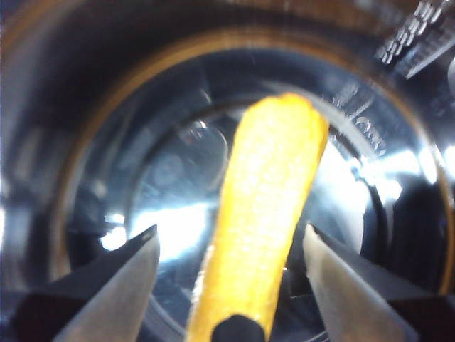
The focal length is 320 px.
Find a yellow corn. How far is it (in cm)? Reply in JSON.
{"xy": [274, 214], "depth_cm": 12.1}
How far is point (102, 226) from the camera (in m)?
0.166
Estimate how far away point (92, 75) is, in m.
0.144
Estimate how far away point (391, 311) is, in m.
0.076
